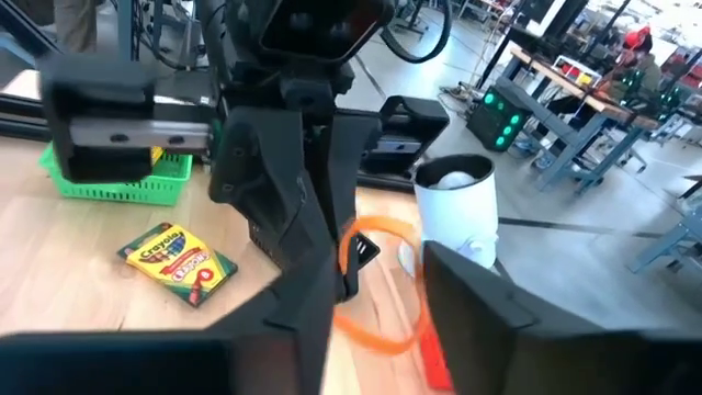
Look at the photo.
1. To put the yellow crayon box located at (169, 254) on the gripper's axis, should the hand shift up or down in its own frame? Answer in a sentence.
In gripper coordinates, the vertical direction toward the yellow crayon box located at (169, 254) is down.
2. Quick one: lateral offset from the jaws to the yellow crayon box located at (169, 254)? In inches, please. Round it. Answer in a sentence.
Compared with the fingertips, the yellow crayon box located at (169, 254) sits off to the side by 9 in left.
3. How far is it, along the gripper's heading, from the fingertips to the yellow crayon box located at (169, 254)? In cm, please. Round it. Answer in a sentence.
Moving straight along its axis, the tool tip reaches the level of the yellow crayon box located at (169, 254) after 26 cm.
